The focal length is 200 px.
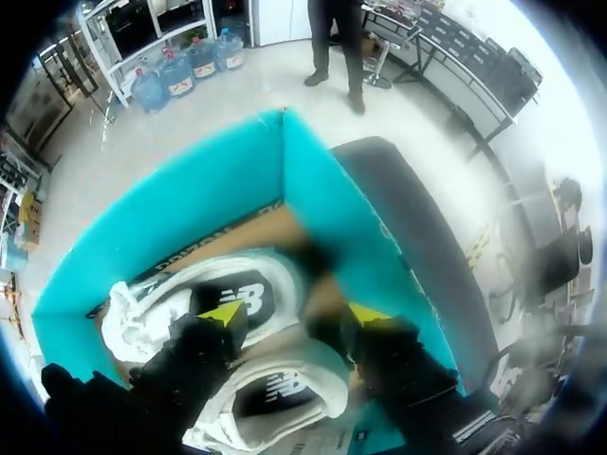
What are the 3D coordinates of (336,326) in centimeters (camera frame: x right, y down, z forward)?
(4.7, 11.7, 21.9)

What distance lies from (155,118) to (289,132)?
1920 millimetres

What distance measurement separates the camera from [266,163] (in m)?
0.163

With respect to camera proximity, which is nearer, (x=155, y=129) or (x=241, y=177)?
(x=241, y=177)

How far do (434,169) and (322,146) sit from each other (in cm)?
164.1

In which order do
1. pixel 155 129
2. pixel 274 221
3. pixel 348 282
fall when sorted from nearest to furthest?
pixel 348 282, pixel 274 221, pixel 155 129

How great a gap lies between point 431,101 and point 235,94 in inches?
82.93

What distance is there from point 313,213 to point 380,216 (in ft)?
0.440

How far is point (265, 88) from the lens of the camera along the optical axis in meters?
1.369

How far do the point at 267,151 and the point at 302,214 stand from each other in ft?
0.294

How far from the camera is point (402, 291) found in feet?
0.353

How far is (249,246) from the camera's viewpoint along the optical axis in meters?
0.239

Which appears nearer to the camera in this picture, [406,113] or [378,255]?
[378,255]

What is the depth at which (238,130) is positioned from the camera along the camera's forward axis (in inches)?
4.44

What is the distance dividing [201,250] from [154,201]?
128mm

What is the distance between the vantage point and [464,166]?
1328 millimetres

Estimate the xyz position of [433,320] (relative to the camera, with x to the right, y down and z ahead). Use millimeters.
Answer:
(80, 54, 88)

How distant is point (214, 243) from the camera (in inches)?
9.34

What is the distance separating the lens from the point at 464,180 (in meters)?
1.277

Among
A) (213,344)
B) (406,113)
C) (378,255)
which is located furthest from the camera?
(406,113)

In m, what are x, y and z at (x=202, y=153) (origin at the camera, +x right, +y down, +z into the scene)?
(-0.060, -0.049, 0.111)

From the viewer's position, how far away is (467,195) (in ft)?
4.053

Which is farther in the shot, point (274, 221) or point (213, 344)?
point (274, 221)
